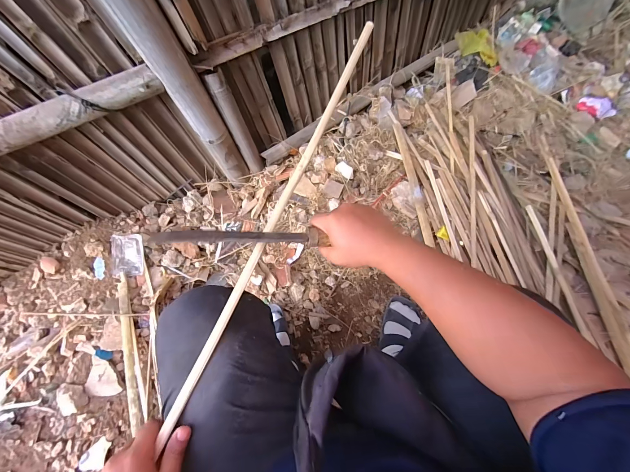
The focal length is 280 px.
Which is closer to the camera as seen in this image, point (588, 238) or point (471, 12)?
point (588, 238)

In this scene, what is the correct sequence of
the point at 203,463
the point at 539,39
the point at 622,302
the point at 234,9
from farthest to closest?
the point at 539,39 → the point at 622,302 → the point at 234,9 → the point at 203,463

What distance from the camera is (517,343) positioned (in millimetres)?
269

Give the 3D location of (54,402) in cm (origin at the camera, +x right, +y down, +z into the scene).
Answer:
(-68.5, 43.8, 72.5)

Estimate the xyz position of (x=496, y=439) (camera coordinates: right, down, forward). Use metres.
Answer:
(0.206, 0.231, 0.313)

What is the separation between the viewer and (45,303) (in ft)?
2.614

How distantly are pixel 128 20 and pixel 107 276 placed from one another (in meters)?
0.648

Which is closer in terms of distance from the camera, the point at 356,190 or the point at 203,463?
the point at 203,463

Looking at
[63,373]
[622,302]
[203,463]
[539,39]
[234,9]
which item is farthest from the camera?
[539,39]

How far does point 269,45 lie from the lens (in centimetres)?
68.2

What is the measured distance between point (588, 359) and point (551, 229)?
0.617 metres

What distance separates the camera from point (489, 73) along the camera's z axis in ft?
3.250

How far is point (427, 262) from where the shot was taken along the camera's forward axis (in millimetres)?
326

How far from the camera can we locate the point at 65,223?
2.582ft

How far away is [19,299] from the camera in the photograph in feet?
2.630

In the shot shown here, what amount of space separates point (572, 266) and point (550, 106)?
557 mm

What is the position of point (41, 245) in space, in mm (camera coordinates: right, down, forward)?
(-793, 27, 799)

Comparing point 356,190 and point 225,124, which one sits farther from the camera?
point 356,190

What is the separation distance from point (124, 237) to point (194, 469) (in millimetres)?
679

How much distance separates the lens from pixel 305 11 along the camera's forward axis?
656 millimetres

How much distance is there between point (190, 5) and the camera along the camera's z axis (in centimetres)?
53.3

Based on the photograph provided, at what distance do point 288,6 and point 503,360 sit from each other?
0.796 m

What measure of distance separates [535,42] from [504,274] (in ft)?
3.008
